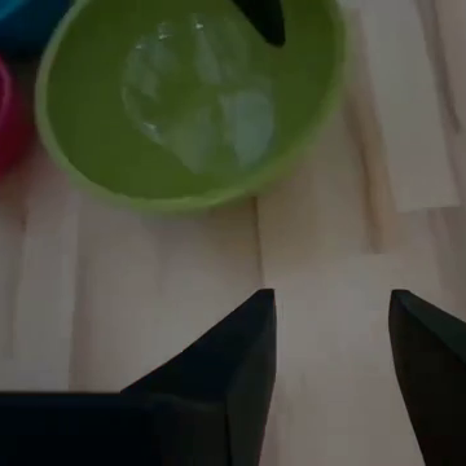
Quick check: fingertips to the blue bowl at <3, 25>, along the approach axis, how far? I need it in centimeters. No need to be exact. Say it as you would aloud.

twenty-five centimetres

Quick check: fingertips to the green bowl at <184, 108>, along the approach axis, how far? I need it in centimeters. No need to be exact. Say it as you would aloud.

twenty-three centimetres

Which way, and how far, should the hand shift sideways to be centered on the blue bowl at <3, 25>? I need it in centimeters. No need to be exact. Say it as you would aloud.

twenty-two centimetres left

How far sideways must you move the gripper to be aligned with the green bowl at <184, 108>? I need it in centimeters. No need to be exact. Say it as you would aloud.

nine centimetres left

